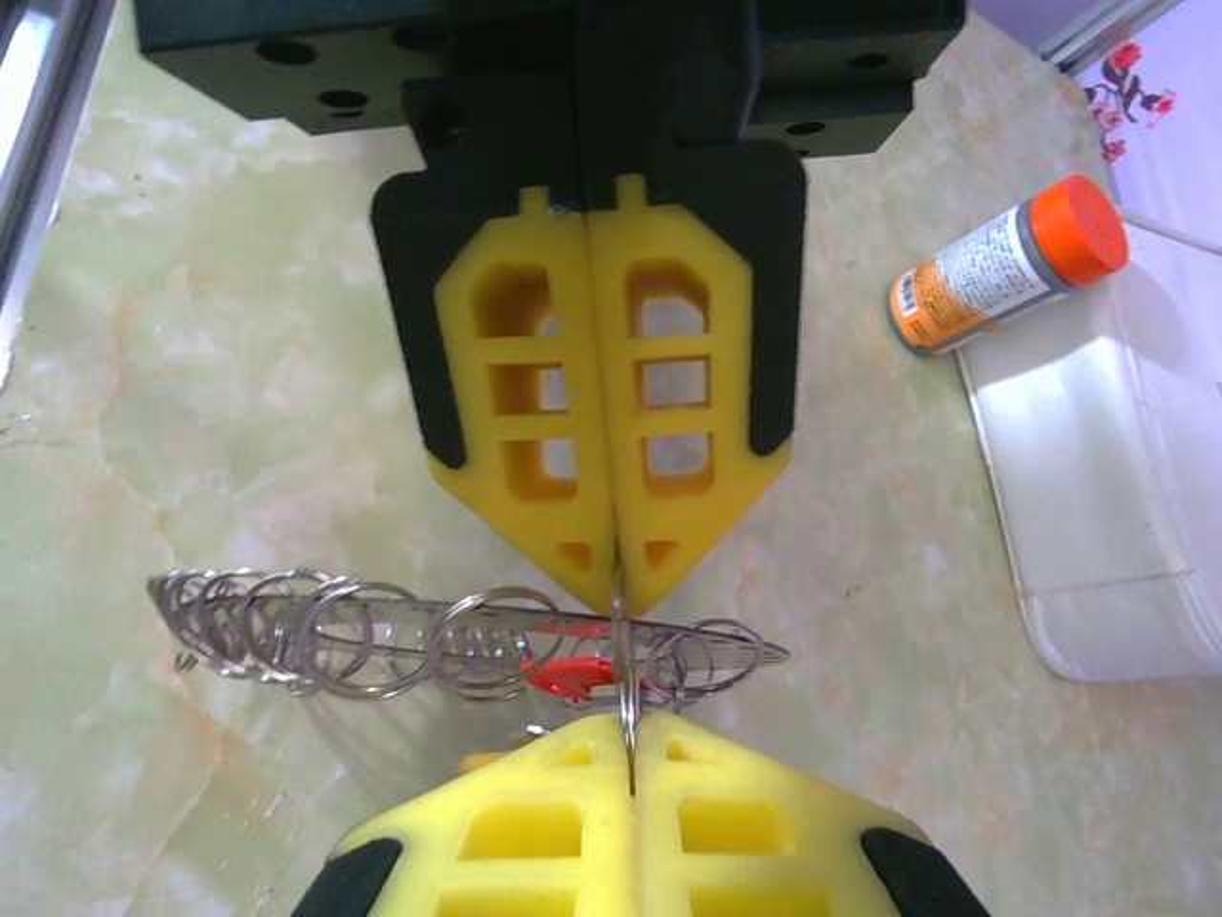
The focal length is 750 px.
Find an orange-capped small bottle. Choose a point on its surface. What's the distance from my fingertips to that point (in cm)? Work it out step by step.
Where the fingertips would meet: at (630, 751), depth ≈ 9.3 cm
Orange-capped small bottle: at (1062, 239), depth ≈ 34.6 cm
Ahead = object depth − fingertip depth = 34.6 − 9.3 = 25.3 cm
Right of the fingertips ≈ 20.8 cm
Down from the fingertips ≈ -14.0 cm
Straight-line distance = √(ahead² + right² + down²) = √(25.3² + 20.8² + (-14.0)²) = 35.6 cm
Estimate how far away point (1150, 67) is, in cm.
67.4
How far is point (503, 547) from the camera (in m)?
0.272
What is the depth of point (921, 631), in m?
0.369
